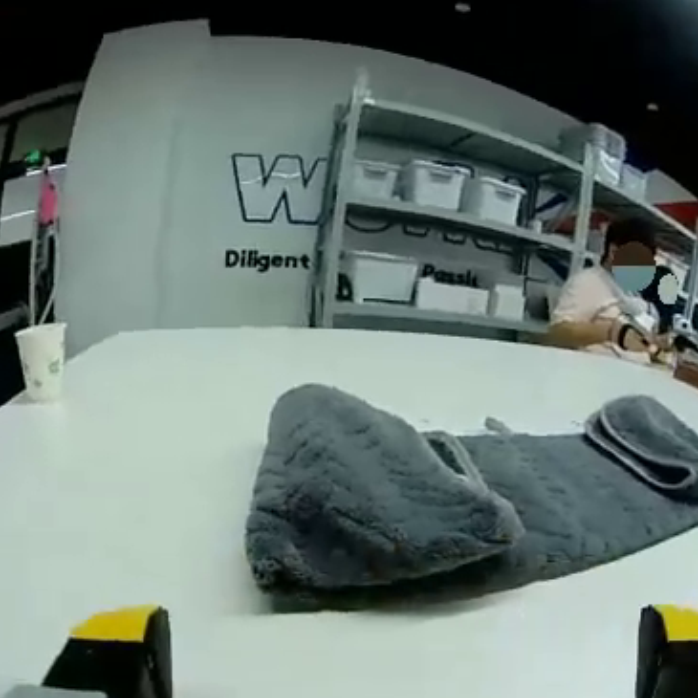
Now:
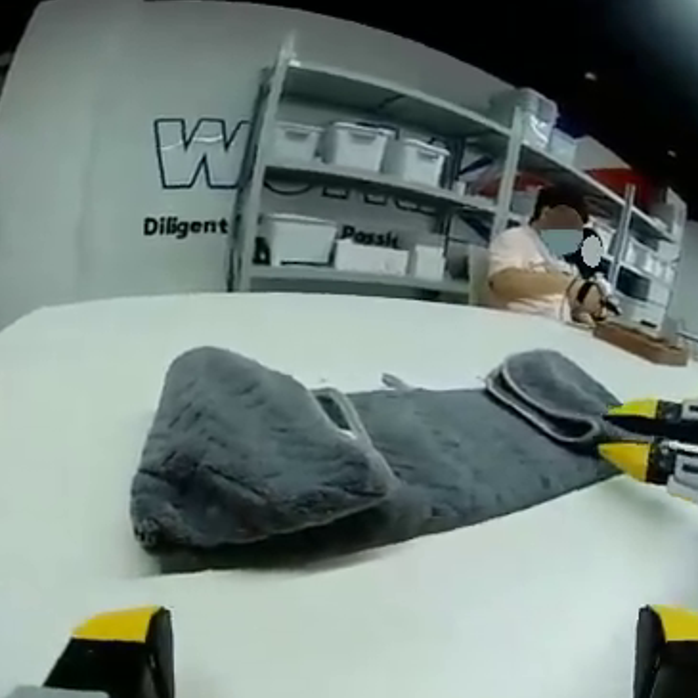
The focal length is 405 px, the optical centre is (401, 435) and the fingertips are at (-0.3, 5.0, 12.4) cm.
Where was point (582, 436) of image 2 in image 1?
[679, 483]
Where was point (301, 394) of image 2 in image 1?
[412, 437]
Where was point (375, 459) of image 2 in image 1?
[504, 507]
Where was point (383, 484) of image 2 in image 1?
[510, 532]
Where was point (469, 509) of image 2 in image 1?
[579, 557]
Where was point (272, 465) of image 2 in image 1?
[397, 509]
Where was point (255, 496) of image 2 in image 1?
[385, 540]
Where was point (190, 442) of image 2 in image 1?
[313, 483]
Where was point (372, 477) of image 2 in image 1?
[501, 524]
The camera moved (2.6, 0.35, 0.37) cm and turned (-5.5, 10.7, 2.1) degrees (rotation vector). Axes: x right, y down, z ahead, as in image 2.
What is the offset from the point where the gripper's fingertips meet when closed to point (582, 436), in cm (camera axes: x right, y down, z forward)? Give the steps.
Same point in image 1: (679, 483)
Lens distortion: too large to triangulate
Depth ≈ 32.6 cm
Right of the camera ≈ 15.6 cm
Down from the camera ≈ 0.1 cm
From the fingertips = (right, down, depth) − fingertips = (15.6, 0.1, 32.6) − (-0.3, 5.0, 12.4) = (15.9, -4.9, 20.2) cm
Between the fingers? no
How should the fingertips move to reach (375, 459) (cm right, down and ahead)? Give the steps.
Same point in image 1: (504, 507)
Lens distortion: small
With the camera's turn undone = (504, 507) rotated by (5.5, -10.7, -2.1) degrees = (427, 464)
Disparity in x = 427 − 375 = 52 px
Pixels from centre = 427 − 401 = 26 px
Depth = (focal length × move right − pixels from centre × move ahead) / disparity = (405 × 2.6 − 26 × 0.37) / 52 = (1053 − 9.62) / 52 = 1043.38 / 52 = 20.1 cm
Right of the camera = (x − centre x) × depth / focal length = (375 − 401) × 20.1 / 405 = -1.3 cm
Down from the camera = (y − centre y) × depth / focal length = (459 − 435) × 20.1 / 405 = 1.2 cm
From the fingertips = (right, down, depth) − fingertips = (-1.3, 1.2, 20.1) − (-0.3, 5.0, 12.4) = (-1.0, -3.8, 7.7) cm
Between the fingers? no
